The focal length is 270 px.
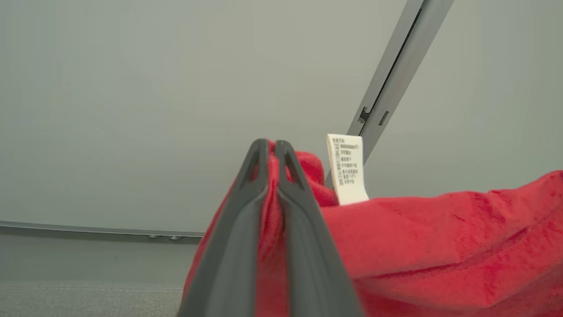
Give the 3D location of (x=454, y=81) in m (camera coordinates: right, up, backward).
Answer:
(0.332, 0.149, -0.534)

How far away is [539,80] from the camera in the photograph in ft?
1.824

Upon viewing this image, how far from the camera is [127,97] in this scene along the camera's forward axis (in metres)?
0.462

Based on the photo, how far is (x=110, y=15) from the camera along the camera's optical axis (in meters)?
0.379

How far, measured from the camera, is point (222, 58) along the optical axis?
447 mm

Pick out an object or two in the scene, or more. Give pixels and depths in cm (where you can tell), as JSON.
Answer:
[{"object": "pale wall", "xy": [72, 82], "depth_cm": 43.0}, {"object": "slanted metal rail", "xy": [407, 54], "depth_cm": 49.2}, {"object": "white care label", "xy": [347, 169]}]

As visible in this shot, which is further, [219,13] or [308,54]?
[308,54]

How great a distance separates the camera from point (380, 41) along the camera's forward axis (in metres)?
0.469

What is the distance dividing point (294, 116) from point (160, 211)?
390mm

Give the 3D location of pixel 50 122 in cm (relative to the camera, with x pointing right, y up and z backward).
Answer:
(-42.9, 6.5, -46.8)

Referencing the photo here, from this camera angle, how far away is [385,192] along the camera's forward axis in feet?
2.294

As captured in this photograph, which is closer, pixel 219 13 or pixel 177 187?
pixel 219 13

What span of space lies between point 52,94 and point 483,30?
768 mm

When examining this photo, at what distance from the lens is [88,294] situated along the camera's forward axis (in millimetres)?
307

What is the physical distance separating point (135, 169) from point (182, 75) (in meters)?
0.243

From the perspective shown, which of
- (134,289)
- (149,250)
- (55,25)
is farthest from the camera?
(149,250)

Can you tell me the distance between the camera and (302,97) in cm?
51.4

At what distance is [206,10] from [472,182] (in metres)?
0.735
